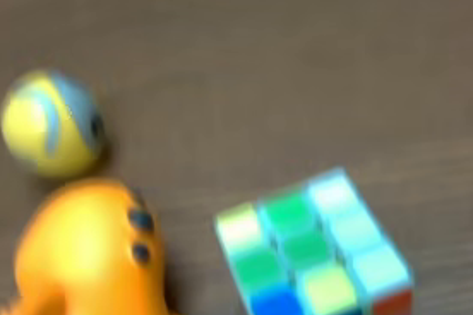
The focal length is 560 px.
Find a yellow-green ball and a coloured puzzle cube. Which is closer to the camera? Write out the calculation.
Yellow-green ball: pixel (52, 125), depth ≈ 30.2 cm
Coloured puzzle cube: pixel (323, 276), depth ≈ 19.3 cm
Compare the depths: 19.3 < 30.2
Closer to the camera: coloured puzzle cube
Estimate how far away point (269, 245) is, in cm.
20.6
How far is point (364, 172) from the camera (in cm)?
29.4
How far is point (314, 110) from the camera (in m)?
0.335
